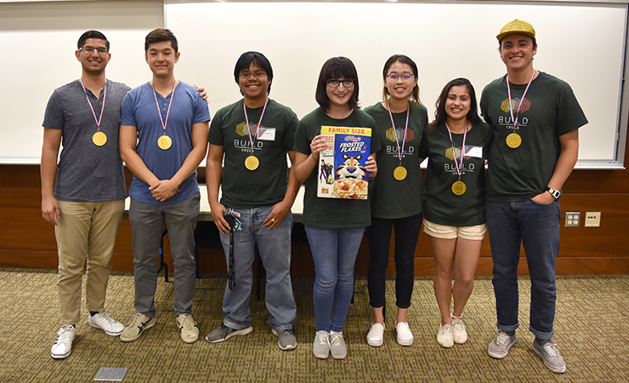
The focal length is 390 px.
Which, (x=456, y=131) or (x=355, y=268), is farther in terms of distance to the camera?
(x=355, y=268)

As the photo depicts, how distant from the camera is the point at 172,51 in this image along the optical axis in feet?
6.72

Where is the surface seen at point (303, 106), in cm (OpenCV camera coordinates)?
(-8, -67, 310)

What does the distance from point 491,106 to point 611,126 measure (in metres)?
1.74

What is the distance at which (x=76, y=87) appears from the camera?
83.0 inches

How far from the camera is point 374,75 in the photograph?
3037 mm

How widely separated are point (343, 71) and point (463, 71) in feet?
5.49

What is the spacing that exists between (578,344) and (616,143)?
1717 millimetres

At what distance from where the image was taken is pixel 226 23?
295 centimetres

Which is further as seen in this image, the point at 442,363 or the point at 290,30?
the point at 290,30

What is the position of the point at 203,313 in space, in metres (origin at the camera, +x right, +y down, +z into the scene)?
(-0.74, 0.82, 2.61)

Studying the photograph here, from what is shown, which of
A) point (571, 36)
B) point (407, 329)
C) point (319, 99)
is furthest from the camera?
point (571, 36)

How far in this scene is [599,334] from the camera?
2.37m

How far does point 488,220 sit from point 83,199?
2179 millimetres

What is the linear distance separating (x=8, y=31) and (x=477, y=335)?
4062 mm

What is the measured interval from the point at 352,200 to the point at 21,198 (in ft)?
9.64

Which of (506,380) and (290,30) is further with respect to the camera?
(290,30)

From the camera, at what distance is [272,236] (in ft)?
6.89

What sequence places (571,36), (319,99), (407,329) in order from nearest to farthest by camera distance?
(319,99), (407,329), (571,36)

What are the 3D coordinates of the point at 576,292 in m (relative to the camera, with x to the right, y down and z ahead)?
(1.99, 0.76, 2.96)

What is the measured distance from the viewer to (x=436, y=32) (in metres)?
2.96

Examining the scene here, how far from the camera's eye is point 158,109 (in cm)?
205

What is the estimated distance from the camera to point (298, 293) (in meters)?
2.95
